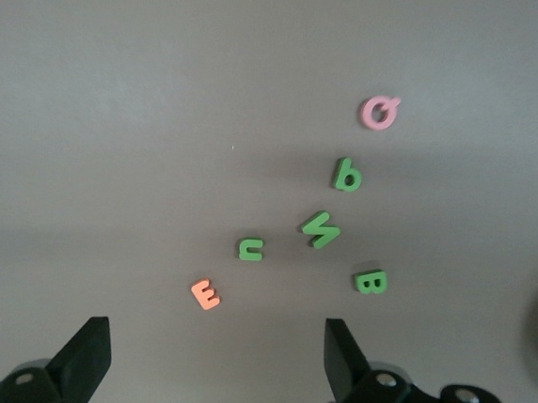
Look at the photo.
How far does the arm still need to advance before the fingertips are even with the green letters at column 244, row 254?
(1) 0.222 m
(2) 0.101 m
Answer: 1
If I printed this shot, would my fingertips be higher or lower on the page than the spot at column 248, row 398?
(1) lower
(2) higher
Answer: 2
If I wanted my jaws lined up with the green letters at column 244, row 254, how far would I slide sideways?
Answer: Right: 0.014 m.
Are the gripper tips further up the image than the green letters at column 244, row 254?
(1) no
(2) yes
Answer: 1
